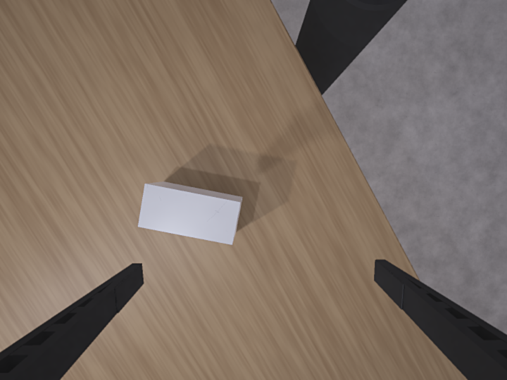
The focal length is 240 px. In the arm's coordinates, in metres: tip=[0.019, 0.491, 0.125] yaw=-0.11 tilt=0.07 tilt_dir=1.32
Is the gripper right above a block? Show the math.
Block: at (190, 212)
Where the gripper would land: (255, 216)
Error right in the picture ≈ -0.055 m
Error up in the picture ≈ 0.013 m
Picture right, in the arm's axes = (cos(yaw), sin(yaw)) = (cos(-0.11), sin(-0.11)) = (0.994, -0.110)
Picture up, in the arm's axes = (-sin(yaw), cos(yaw)) = (0.110, 0.994)
Move = error right × picture right + error up × picture up = -0.055 × (0.994, -0.110) + 0.013 × (0.110, 0.994) = (-0.053, 0.019) m
Target = tip + move = (0.019, 0.491) + (-0.053, 0.019) = (-0.034, 0.510) m
Length of the move = √((-0.053)² + 0.019²) = 0.056 m
Lined up (within 0.02 m)? 0.056 ≥ 0.02, so no
